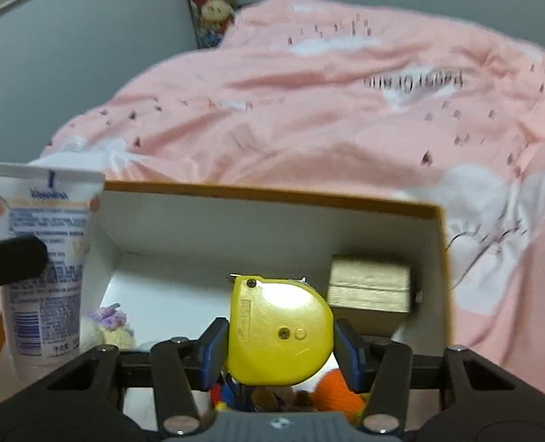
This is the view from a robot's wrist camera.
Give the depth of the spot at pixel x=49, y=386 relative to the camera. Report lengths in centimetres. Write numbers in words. Six centimetres.
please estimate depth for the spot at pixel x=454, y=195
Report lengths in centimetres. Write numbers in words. Twenty-nine centimetres.
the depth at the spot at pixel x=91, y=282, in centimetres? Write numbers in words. Thirty centimetres.
